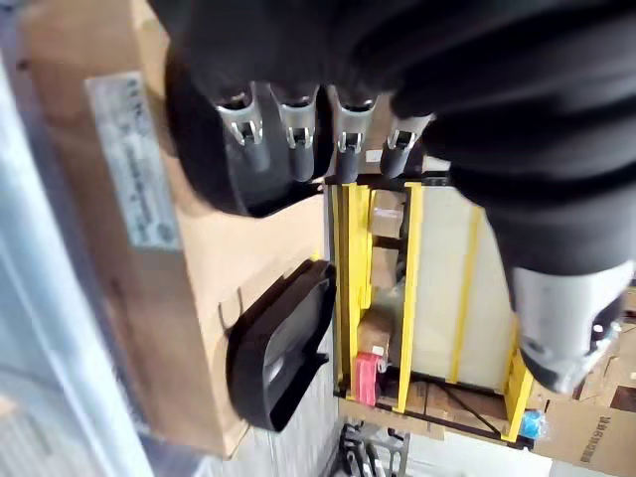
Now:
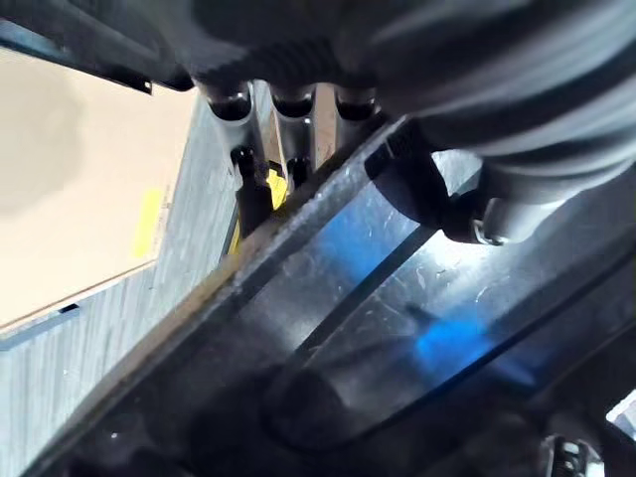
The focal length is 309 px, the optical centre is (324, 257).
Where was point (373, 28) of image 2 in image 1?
on the gripper
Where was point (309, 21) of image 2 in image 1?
on the gripper
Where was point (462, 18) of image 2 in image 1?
on the gripper
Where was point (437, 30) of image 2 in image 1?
on the gripper
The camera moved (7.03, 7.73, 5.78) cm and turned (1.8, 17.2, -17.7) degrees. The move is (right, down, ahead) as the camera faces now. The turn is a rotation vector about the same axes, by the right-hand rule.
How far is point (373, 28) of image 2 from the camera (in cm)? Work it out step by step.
Same point in image 1: it moves with the camera, so can't triangulate
Estimated depth ≈ 6.6 cm
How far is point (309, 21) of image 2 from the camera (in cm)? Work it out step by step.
Same point in image 1: it moves with the camera, so can't triangulate
Estimated depth ≈ 7.0 cm
